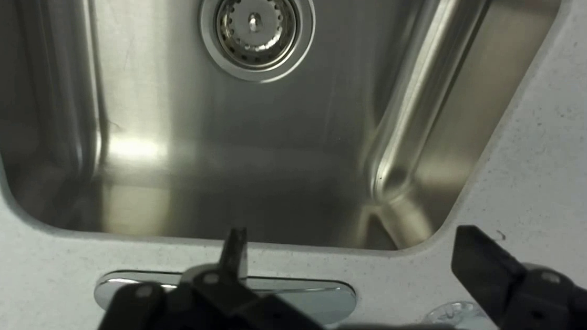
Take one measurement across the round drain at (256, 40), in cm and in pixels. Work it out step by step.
True size ≈ 11.3 cm
Edge pixels: (203, 40), (311, 40)
Size in pixels = 311 - 203 = 108 px
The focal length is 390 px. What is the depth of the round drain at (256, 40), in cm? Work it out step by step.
Distance from the camera = focal length · true size / size in pixels = 390 · 11.3 / 108 = 40.8 cm
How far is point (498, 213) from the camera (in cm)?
35.7
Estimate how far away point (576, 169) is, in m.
0.34
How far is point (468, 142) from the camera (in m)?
0.35
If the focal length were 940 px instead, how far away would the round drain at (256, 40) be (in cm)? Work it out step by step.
Distance from the camera = focal length · true size / size in pixels = 940 · 11.3 / 108 = 98.4 cm
